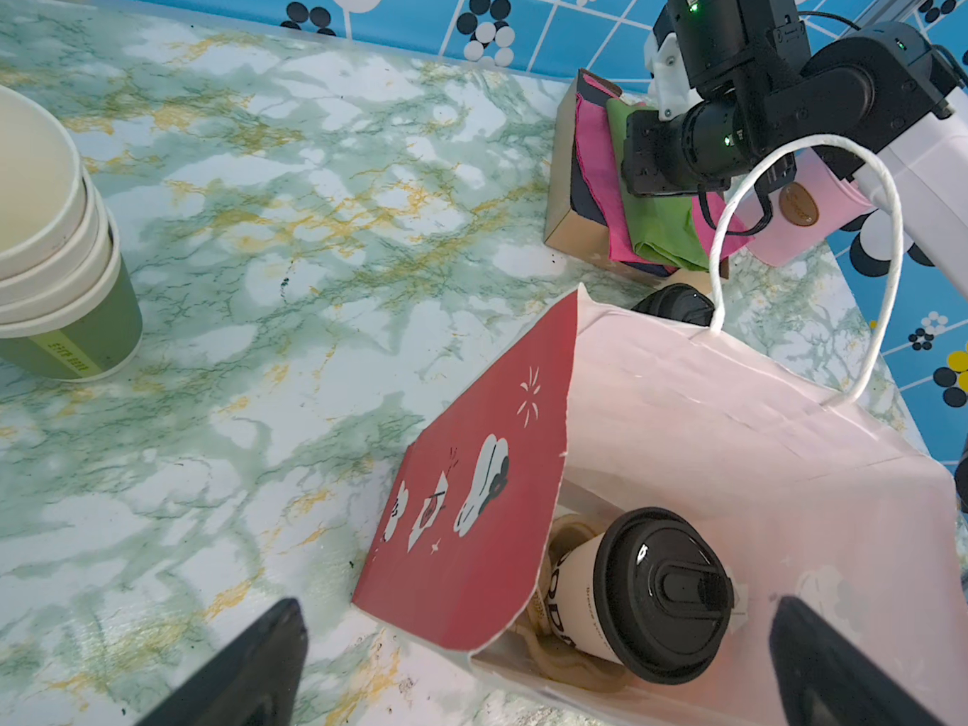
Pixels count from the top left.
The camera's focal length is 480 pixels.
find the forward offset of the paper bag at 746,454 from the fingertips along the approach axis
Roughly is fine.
Looking down the gripper's axis, the fingertips are behind the paper bag at 746,454 by 0.15 meters.
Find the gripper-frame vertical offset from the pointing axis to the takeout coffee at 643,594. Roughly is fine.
In the end effector's frame, the vertical correction needed to align with the takeout coffee at 643,594 is 0.14 meters down.
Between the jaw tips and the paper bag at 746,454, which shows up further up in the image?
In the image, the paper bag at 746,454 appears further up.
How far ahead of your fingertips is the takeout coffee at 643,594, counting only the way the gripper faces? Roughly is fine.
For the fingertips to be even with the takeout coffee at 643,594, the arm must advance 0.12 meters.
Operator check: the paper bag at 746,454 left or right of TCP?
To bring the tool in line with the paper bag at 746,454, nudge it right.
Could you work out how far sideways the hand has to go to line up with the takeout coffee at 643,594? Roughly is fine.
The horizontal offset in the image from the tool tip to the takeout coffee at 643,594 is 0.06 meters to the right.
